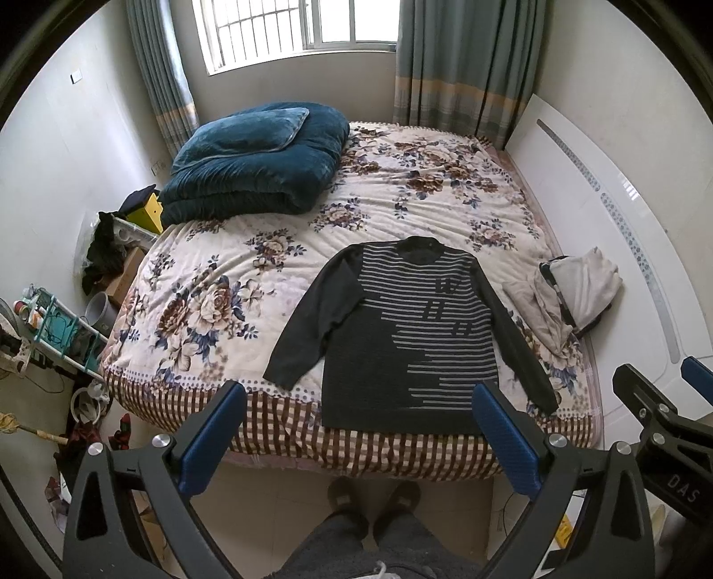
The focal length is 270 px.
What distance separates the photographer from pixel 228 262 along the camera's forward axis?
864mm

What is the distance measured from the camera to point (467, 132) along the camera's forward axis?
1.488m

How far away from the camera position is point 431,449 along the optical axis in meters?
0.587

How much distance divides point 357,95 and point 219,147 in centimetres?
101.7

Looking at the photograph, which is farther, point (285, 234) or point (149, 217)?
point (149, 217)

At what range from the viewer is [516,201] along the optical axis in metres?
1.052

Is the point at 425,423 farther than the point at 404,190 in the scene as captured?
No

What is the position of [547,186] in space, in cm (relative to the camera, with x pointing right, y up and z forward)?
(94.5, 58.6, 104.0)

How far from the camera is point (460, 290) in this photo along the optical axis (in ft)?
2.666

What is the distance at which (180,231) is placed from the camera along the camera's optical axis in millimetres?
965

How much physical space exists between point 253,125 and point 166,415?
1177 millimetres

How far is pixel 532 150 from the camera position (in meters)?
1.138

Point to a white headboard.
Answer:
(624,249)

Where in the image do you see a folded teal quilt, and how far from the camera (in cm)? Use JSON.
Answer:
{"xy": [258, 165], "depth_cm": 86.0}

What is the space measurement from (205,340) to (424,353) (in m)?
0.644

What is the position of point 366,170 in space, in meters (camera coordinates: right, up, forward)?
(0.020, 0.603, 1.142)

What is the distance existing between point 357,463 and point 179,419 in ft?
1.695

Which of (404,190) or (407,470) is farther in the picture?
(404,190)

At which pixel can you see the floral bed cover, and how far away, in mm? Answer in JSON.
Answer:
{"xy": [249, 276], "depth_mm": 843}

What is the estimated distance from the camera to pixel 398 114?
1.457 meters
